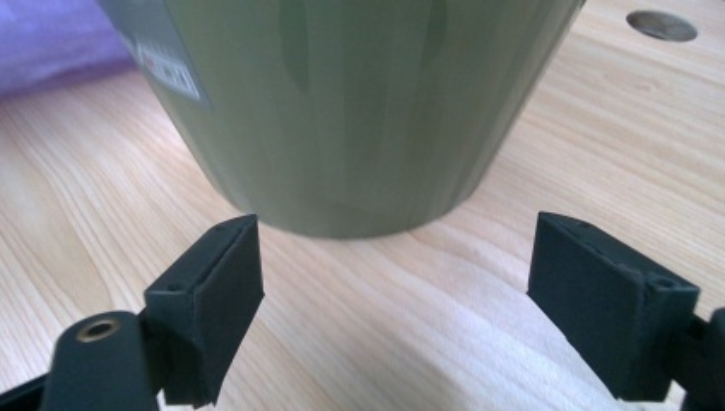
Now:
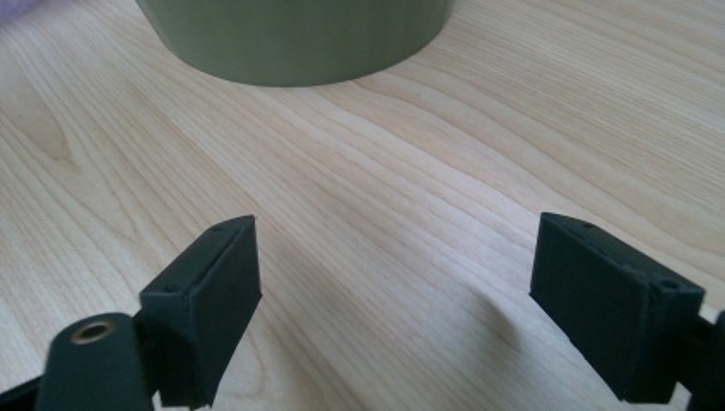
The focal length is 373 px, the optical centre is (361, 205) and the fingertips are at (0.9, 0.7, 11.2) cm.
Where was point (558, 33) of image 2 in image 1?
[602, 176]
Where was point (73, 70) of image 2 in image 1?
[118, 214]
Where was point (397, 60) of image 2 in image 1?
[450, 207]
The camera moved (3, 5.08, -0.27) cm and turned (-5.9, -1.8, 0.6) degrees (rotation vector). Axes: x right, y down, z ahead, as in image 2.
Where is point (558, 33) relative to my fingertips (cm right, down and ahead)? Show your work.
In image 1: (602, 176)
Lens distortion: small
Corrected for the turn = (602, 176) rotated by (5.9, 1.8, -0.6) degrees = (622, 133)
Parallax in y = 133 - 33 = 100 px
Pixels from centre = 133 - 205 = -72 px
Depth = (focal length × move down - pixels from centre × move ahead) / parallax = (373 × 5.08 - (-72) × (-0.27)) / 100 = (1894.84 - 19.44) / 100 = 1875.4 / 100 = 18.8 cm
Right of the camera = (x - centre x) × depth / focal length = (558 - 361) × 18.8 / 373 = 9.9 cm
Down from the camera = (y - centre y) × depth / focal length = (33 - 205) × 18.8 / 373 = -8.7 cm
From the fingertips = (right, down, depth) - fingertips = (9.9, -8.7, 18.8) - (0.9, 0.7, 11.2) = (9.0, -9.4, 7.6) cm
Between the fingers? no
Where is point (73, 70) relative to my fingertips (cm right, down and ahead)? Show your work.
In image 1: (118, 214)
Lens distortion: small
Corrected for the turn = (118, 214) rotated by (5.9, 1.8, -0.6) degrees = (134, 178)
Parallax in y = 178 - 70 = 108 px
Pixels from centre = 178 - 205 = -27 px
Depth = (focal length × move down - pixels from centre × move ahead) / parallax = (373 × 5.08 - (-27) × (-0.27)) / 108 = (1894.84 - 7.29) / 108 = 1887.55 / 108 = 17.5 cm
Right of the camera ≈ -13.7 cm
Down from the camera ≈ -6.4 cm
From the fingertips = (right, down, depth) - fingertips = (-13.7, -6.4, 17.5) - (0.9, 0.7, 11.2) = (-14.6, -7.1, 6.3) cm
Between the fingers? no
